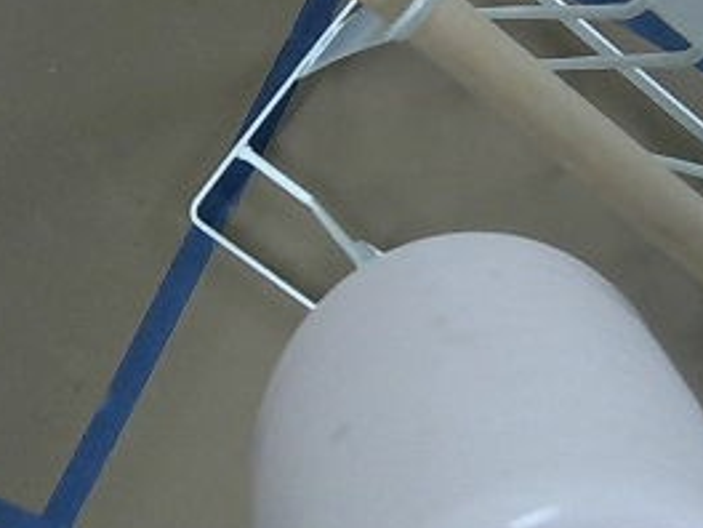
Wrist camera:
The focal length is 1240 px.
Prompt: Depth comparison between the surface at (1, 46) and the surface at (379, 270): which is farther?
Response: surface at (1, 46)

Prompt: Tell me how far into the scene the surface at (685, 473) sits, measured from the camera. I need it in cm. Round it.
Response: 13

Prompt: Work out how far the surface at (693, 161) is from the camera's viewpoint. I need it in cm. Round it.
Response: 42

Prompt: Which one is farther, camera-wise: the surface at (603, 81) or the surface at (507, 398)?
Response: surface at (603, 81)

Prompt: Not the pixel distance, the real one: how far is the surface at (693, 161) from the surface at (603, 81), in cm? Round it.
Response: 4

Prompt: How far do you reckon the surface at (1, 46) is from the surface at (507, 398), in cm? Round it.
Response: 29

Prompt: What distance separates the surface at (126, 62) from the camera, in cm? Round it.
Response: 39

